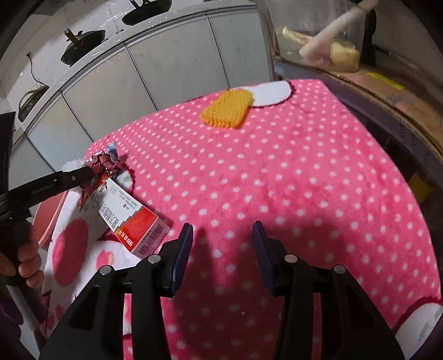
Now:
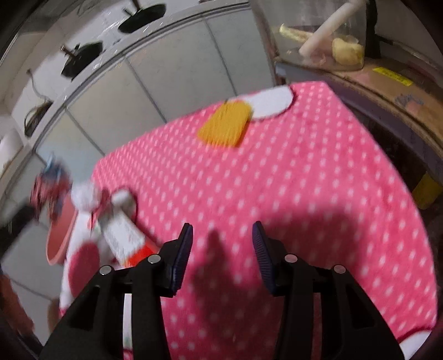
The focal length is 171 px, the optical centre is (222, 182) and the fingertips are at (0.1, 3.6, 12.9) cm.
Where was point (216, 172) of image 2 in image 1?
[218, 149]
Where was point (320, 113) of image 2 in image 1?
[316, 105]
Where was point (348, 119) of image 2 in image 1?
[342, 110]
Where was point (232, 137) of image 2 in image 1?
[234, 119]
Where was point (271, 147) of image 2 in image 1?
[271, 129]
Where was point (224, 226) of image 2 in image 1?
[227, 196]
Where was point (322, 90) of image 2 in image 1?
[319, 86]
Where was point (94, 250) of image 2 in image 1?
[82, 227]
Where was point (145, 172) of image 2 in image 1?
[143, 150]
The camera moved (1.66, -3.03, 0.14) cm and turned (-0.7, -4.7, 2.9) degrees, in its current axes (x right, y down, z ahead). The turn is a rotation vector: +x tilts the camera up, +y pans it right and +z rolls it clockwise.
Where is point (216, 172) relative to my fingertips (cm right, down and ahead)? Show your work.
Same point in image 1: (218, 149)
Lens distortion: small
With the camera's turn undone = (218, 149) rotated by (0.7, 4.7, -2.9) degrees = (230, 147)
Shift in y = 147 − 172 = -25 px
Pixels from centre = 147 − 182 = -35 px
Depth = (focal length × move down − pixels from centre × move ahead) / shift = (171 × (-3.03) − (-35) × 0.14) / (-25) = (-518.13 − (-4.9)) / (-25) = -513.23 / (-25) = 20.5 cm
Right of the camera = (x − centre x) × depth / focal length = (216 − 222) × 20.5 / 171 = -0.7 cm
Down from the camera = (y − centre y) × depth / focal length = (172 − 182) × 20.5 / 171 = -1.2 cm
From the fingertips = (right, down, depth) − fingertips = (-0.7, -1.2, 20.5) − (0.1, 3.6, 12.9) = (-0.8, -4.8, 7.6) cm
Would closing now pinch that exact spot? no
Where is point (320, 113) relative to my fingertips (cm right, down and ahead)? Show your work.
Same point in image 1: (316, 105)
Lens distortion: too large to triangulate
Depth by eye ≈ 19.3 cm
Right of the camera ≈ 13.5 cm
Down from the camera ≈ -9.5 cm
From the fingertips = (right, down, depth) − fingertips = (13.5, -9.5, 19.3) − (0.1, 3.6, 12.9) = (13.4, -13.1, 6.4) cm
Would closing now pinch that exact spot? no
